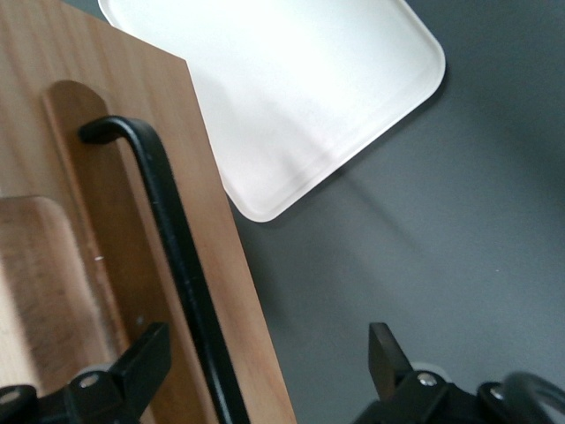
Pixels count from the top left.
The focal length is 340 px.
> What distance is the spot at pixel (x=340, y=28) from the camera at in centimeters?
35.2 centimetres
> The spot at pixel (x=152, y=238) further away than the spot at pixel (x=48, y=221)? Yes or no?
yes
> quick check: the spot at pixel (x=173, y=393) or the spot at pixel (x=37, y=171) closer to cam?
the spot at pixel (x=37, y=171)
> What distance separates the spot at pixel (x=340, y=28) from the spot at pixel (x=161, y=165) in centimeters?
30.9 centimetres
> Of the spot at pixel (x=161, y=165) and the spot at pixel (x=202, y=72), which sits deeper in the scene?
the spot at pixel (x=202, y=72)
